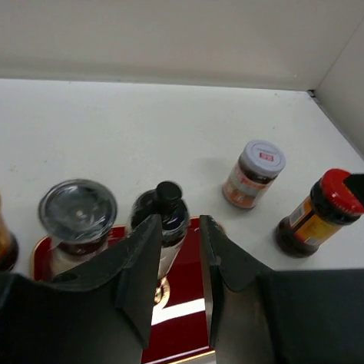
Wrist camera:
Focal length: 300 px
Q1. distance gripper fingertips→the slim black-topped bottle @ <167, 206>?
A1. Roughly 121 millimeters.

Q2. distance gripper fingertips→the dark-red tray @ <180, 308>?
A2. Roughly 237 millimeters.

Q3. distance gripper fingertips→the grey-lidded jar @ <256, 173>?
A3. Roughly 280 millimeters.

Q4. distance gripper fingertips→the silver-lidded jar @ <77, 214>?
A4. Roughly 127 millimeters.

